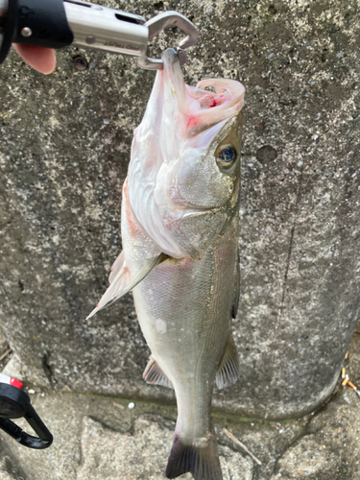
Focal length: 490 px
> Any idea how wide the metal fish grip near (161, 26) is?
6.0 centimeters.
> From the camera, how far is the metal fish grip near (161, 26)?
45.1 centimeters.
